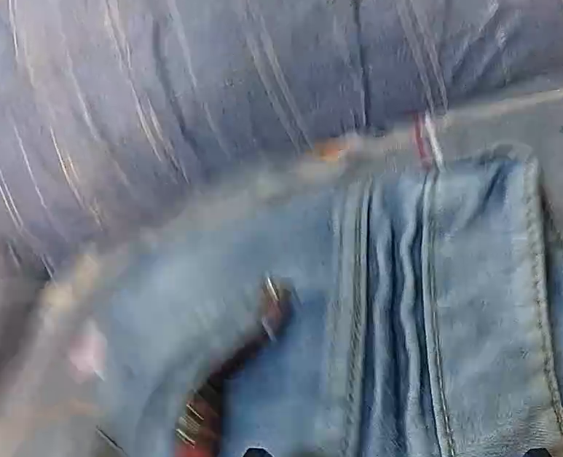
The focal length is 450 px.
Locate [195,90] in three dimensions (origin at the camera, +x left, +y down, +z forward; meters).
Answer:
(0.103, -0.159, 0.493)

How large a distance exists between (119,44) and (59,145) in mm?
161

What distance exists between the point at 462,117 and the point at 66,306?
0.50 meters

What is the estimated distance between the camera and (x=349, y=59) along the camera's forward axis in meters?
0.44

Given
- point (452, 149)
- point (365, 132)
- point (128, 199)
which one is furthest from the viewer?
point (128, 199)

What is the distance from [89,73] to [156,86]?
0.11 m

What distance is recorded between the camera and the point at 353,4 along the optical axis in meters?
0.41

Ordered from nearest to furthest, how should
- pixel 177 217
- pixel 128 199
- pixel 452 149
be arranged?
pixel 452 149, pixel 177 217, pixel 128 199

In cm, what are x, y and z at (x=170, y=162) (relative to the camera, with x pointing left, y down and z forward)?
(13.6, -8.4, 53.6)

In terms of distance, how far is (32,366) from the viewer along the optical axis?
1.545ft

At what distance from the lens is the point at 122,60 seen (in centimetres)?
50.4

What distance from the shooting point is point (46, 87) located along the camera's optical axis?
0.54m

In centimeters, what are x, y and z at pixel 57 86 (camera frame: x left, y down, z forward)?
(31.0, -20.5, 53.9)

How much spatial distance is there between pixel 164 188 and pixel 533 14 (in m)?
0.46

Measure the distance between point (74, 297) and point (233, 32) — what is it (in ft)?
1.19

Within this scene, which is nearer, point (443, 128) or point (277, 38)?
point (443, 128)

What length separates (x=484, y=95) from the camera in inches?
15.33

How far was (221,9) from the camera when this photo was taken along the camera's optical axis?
455 millimetres

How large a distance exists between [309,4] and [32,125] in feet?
1.35

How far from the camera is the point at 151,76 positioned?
19.69 inches

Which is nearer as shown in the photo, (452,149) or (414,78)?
(452,149)

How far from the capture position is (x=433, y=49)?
16.28 inches

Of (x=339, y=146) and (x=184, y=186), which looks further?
(x=184, y=186)
